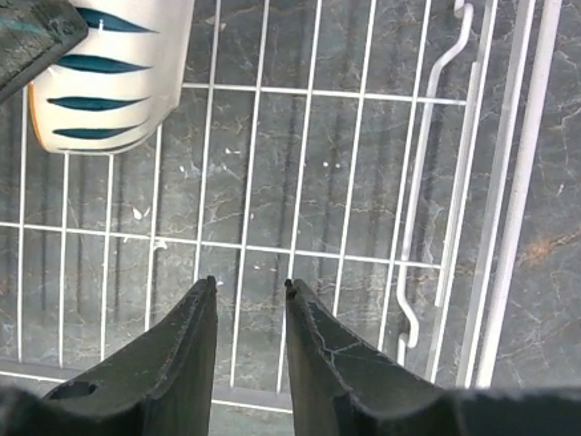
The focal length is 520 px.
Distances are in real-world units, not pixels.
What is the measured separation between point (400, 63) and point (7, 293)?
0.982 ft

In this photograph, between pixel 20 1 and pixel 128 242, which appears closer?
pixel 20 1

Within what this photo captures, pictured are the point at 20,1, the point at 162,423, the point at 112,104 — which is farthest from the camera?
the point at 112,104

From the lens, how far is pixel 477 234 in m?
0.318

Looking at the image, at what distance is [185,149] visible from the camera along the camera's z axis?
1.066ft

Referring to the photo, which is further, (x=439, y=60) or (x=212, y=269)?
(x=212, y=269)

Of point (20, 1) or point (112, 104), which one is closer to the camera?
point (20, 1)

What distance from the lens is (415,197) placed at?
31.8 centimetres

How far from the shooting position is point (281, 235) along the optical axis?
1.072 ft

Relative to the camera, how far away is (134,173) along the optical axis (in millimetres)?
329

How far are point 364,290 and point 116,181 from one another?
173mm

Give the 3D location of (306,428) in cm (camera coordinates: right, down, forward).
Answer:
(0.3, 3.7, 9.0)

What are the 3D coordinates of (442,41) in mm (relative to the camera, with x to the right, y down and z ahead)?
(87, -101, 307)

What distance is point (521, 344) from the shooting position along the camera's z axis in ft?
1.061

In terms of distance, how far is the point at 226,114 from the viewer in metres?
0.321

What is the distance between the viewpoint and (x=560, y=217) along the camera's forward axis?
31.3 cm

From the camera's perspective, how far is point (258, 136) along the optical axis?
1.052 ft

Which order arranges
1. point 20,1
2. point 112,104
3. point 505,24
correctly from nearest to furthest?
1. point 20,1
2. point 112,104
3. point 505,24

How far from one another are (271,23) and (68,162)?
0.157m

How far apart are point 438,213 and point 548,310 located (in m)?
0.089

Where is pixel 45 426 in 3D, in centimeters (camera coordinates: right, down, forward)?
(-1.7, 1.4, 3.4)

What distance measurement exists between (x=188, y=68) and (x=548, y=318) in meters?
0.267

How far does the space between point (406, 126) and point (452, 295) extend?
0.350 ft
